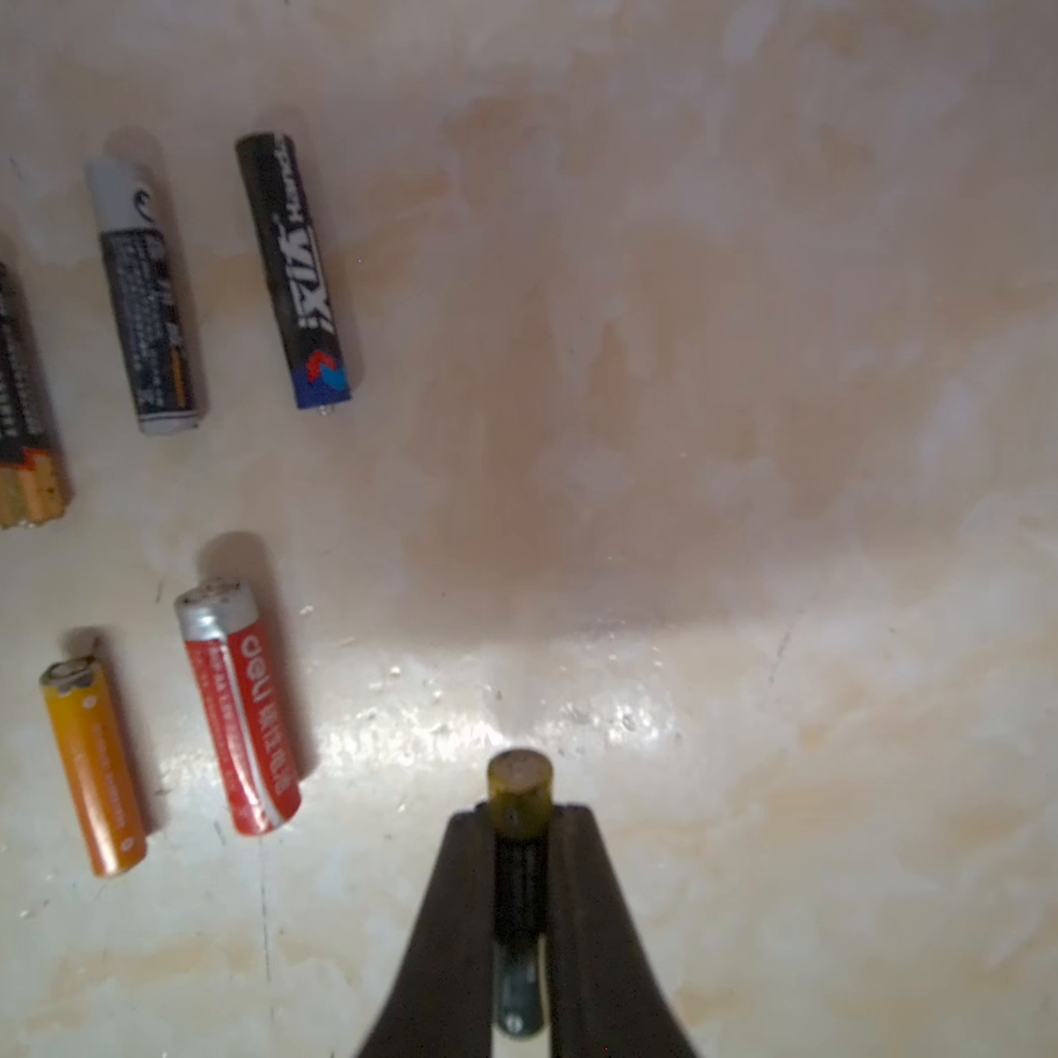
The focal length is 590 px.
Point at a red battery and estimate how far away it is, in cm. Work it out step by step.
Position in the image: (224, 633)
Edge pixels: (209, 579), (276, 827)
Span in pixels = √((276 − 209)² + (827 − 579)²) = 257 px
Real span ≈ 5.0 cm
Depth = focal length × real span ÷ span in pixels = 590 × 5.0 ÷ 257 = 11.5 cm
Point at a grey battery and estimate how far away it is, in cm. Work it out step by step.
Position in the image: (124, 204)
Edge pixels: (111, 300), (174, 287)
Span in pixels = √((174 − 111)² + (300 − 287)²) = 64 px
Real span ≈ 1.1 cm
Depth = focal length × real span ÷ span in pixels = 590 × 1.1 ÷ 64 = 10.1 cm
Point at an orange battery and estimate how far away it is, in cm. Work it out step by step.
Position in the image: (78, 689)
Edge pixels: (68, 661), (126, 869)
Span in pixels = √((126 − 68)² + (869 − 661)²) = 216 px
Real span ≈ 4.4 cm
Depth = focal length × real span ÷ span in pixels = 590 × 4.4 ÷ 216 = 12.0 cm
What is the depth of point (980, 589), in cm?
13.3
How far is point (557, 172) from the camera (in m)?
0.110
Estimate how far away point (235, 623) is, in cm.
11.5
